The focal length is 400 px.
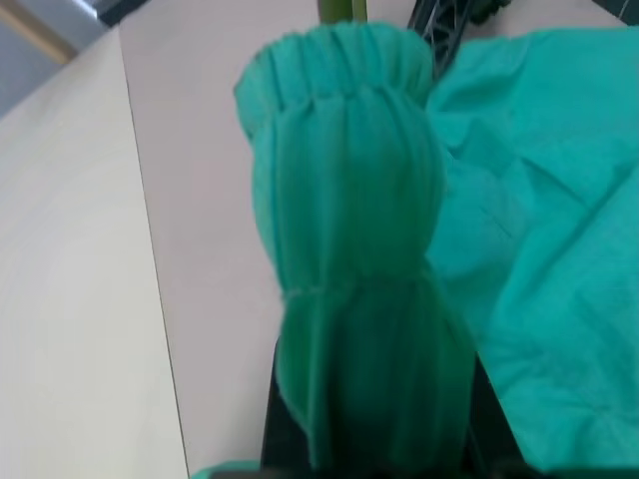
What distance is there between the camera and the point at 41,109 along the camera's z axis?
1.790 feet

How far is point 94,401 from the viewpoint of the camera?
0.305 m

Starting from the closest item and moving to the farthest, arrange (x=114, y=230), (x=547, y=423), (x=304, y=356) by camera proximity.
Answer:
(x=304, y=356) < (x=547, y=423) < (x=114, y=230)

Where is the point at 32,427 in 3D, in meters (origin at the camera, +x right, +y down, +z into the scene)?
(-0.238, 0.158, 0.323)

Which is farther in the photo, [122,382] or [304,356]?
[122,382]

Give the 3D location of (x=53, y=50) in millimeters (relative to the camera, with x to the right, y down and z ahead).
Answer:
(-377, -271, 555)

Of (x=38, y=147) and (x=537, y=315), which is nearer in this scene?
(x=537, y=315)

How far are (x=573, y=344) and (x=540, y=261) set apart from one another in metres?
0.041

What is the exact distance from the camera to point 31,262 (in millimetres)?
414

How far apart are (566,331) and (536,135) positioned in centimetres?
9.5

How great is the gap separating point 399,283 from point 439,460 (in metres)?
0.030

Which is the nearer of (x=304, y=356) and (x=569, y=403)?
(x=304, y=356)

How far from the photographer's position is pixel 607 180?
196 mm

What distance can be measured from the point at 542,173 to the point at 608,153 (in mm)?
51

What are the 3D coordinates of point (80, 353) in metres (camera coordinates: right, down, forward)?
(-0.202, 0.098, 0.331)

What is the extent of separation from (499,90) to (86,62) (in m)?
0.566

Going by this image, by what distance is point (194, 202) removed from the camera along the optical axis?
0.339m

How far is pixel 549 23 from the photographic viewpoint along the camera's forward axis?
253 mm

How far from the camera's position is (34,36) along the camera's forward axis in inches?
21.26

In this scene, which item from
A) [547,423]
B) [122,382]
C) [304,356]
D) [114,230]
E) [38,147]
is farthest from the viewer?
[38,147]

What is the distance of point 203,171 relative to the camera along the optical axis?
350mm

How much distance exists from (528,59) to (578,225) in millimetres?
96

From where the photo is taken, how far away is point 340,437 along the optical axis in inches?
2.50
